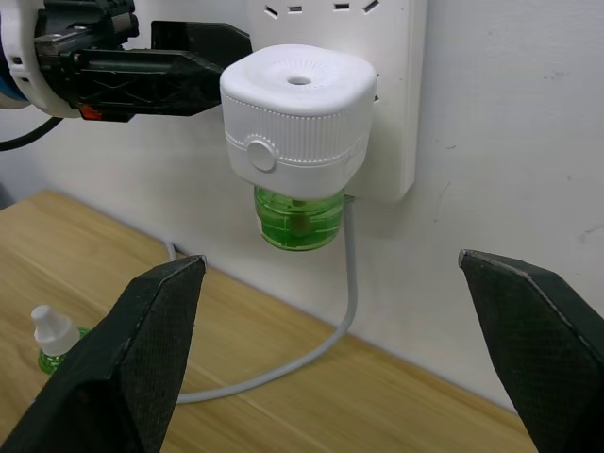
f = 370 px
* **which farther the spot at pixel (514, 347) or the green bottle near (299, 217):** the green bottle near (299, 217)
* **which farther the spot at pixel (377, 295) or the spot at pixel (187, 271):** the spot at pixel (377, 295)
* **which farther the spot at pixel (380, 425) or the spot at pixel (60, 197):** the spot at pixel (60, 197)
